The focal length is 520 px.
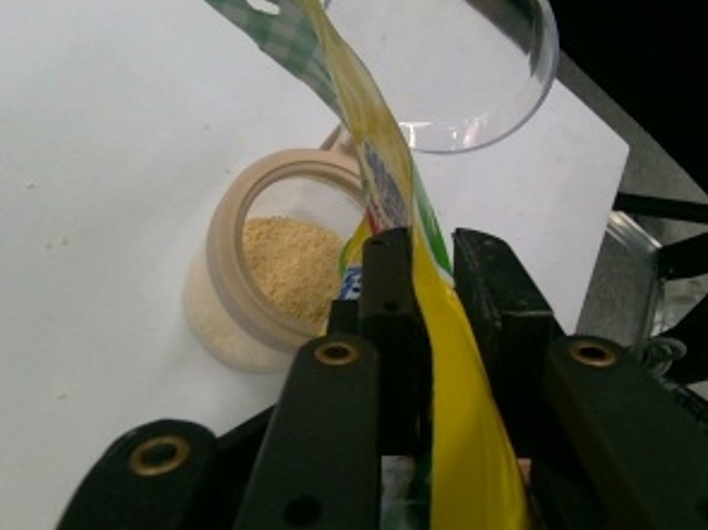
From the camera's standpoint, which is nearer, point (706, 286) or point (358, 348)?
point (358, 348)

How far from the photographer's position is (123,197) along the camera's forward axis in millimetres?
262

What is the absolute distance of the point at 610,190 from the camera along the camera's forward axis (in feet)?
1.35

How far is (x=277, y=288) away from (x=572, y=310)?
0.745ft

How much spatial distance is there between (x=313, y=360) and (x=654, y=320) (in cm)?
155.8

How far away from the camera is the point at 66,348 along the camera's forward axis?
9.26 inches

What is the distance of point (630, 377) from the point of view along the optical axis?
0.219 feet

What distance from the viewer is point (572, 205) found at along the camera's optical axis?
39.1 cm

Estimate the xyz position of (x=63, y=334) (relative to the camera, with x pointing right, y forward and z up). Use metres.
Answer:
(-0.129, 0.236, -0.031)

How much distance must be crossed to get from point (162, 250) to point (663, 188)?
1585 millimetres

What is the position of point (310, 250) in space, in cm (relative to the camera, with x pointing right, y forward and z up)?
(-2.1, 25.4, 0.7)

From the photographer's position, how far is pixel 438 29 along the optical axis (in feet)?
0.56

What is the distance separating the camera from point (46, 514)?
0.22 m

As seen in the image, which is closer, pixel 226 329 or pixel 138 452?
pixel 138 452

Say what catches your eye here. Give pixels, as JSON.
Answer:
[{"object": "yellow snack bag", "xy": [459, 459]}]

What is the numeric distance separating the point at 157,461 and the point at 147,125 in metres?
0.25

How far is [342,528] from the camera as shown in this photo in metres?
0.05

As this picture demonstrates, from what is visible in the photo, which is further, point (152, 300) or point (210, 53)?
point (210, 53)
